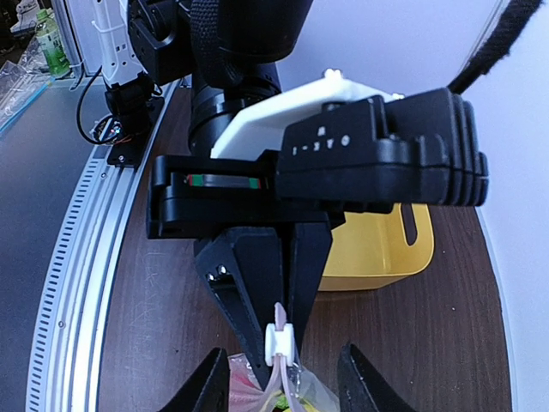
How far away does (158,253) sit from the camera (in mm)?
418

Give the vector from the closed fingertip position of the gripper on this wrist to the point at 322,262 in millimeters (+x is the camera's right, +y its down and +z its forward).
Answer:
(17, -30, 30)

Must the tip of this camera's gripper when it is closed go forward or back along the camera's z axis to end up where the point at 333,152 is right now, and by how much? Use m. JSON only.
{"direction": "back", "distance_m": 0.029}

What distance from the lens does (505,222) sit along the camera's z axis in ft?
1.614

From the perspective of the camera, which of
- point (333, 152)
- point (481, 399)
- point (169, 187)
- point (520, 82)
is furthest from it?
point (520, 82)

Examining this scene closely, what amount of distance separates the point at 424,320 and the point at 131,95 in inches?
24.27

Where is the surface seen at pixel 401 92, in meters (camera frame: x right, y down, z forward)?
(0.332, -0.302, 0.699)

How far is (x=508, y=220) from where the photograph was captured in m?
0.485

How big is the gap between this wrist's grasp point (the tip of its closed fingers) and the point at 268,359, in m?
0.007

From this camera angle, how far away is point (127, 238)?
42.1 cm

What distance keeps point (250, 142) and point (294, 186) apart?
0.037 metres

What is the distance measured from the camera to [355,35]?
56.7cm

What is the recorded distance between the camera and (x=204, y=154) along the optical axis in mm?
137

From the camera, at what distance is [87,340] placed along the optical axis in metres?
0.327

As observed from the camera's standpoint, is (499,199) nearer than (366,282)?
No

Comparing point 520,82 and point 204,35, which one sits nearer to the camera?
point 204,35

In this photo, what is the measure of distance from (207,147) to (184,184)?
0.041m

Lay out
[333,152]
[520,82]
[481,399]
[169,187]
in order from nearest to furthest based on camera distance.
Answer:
[333,152] → [169,187] → [481,399] → [520,82]

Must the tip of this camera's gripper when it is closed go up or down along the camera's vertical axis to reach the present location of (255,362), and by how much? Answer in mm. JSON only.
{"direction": "down", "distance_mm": 19}

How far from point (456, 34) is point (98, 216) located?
2.833ft

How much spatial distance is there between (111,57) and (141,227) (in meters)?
0.274

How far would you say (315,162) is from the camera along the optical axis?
0.228 feet

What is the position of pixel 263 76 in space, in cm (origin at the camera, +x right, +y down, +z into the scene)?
(-0.8, -6.9, 14.8)

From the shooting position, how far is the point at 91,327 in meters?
0.338

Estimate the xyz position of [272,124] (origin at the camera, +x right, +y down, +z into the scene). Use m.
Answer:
(-0.002, -0.027, 0.095)

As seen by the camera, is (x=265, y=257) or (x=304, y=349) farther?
(x=304, y=349)

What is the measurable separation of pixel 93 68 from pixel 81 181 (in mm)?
371
